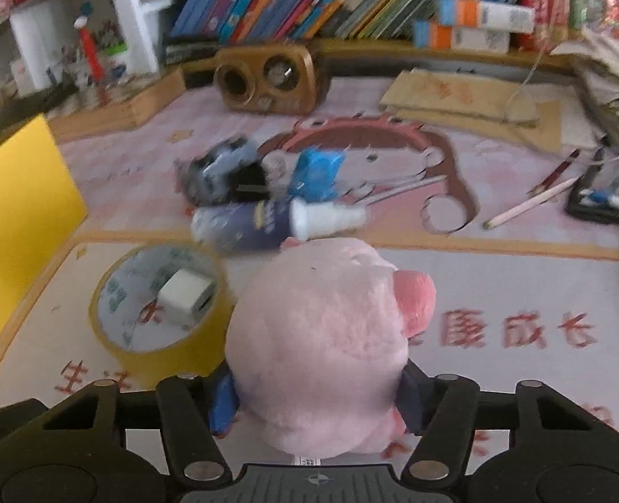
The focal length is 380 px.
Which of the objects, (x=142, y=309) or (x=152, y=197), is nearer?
(x=142, y=309)

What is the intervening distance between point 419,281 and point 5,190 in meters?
0.318

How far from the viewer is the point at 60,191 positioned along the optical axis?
302 mm

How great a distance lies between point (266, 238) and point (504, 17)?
48.0cm

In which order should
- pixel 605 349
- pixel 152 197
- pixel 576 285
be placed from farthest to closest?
1. pixel 152 197
2. pixel 576 285
3. pixel 605 349

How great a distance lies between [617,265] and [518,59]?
0.378 m

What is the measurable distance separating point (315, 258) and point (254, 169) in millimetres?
179

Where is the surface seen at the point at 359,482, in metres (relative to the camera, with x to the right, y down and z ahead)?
(0.008, 0.036, 0.052)

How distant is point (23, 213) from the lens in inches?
10.31

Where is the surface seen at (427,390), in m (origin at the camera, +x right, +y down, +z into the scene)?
(0.030, 0.035, 0.090)

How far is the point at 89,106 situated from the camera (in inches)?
19.74

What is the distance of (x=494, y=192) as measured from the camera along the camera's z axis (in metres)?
0.284

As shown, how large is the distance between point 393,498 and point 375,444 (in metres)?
0.073

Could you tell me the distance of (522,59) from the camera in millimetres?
440

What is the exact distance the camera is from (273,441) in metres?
0.107

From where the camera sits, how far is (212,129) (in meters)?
0.437

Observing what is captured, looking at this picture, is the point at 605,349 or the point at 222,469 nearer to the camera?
the point at 222,469

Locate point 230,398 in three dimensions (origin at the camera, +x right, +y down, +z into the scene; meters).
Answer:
(-0.024, 0.043, 0.106)

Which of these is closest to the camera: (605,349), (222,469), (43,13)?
(222,469)

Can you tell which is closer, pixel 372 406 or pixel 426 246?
pixel 372 406

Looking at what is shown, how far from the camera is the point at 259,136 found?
15.81 inches

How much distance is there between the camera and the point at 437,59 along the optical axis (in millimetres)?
489

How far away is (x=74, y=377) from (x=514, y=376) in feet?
0.862
